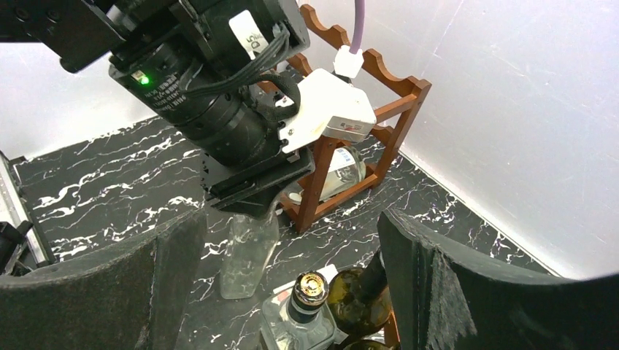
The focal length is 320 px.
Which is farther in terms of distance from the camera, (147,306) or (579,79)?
(579,79)

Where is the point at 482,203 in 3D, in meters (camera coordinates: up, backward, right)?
(-0.058, -0.709, 0.389)

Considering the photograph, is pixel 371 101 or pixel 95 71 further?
pixel 371 101

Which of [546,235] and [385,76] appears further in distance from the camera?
[546,235]

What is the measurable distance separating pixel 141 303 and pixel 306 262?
496 mm

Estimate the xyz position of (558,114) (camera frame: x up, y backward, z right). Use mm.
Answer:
(110, -543, 431)

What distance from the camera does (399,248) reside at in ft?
0.40

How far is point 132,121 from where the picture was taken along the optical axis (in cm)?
72.4

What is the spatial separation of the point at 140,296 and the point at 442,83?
0.71 m

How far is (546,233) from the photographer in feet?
2.10

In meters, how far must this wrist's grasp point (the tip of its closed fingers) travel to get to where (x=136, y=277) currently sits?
0.07

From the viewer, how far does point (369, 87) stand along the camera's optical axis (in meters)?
0.82

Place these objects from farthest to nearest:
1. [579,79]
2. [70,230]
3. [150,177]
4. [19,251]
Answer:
[150,177], [70,230], [579,79], [19,251]

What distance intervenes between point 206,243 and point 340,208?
270mm

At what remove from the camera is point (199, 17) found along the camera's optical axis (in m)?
0.17

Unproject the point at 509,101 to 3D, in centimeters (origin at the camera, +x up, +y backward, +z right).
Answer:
(14.4, -59.1, 37.6)

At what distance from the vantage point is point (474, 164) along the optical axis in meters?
0.69

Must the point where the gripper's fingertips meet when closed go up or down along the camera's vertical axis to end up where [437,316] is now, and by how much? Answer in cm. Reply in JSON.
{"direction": "down", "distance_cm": 2.2}

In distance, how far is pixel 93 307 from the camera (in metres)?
0.07

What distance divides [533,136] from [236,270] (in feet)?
1.90

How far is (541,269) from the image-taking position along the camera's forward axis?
639 mm

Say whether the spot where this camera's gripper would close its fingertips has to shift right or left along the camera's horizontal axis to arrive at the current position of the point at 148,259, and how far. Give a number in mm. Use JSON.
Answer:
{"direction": "left", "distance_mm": 40}

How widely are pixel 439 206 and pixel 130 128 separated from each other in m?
0.71

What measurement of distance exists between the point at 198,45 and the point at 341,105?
0.341 feet

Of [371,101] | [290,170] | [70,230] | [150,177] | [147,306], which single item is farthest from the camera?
[371,101]

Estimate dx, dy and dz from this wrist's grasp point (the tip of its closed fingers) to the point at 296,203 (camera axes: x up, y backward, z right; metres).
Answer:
(-0.032, -0.465, -0.018)

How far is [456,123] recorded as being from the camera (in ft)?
2.25
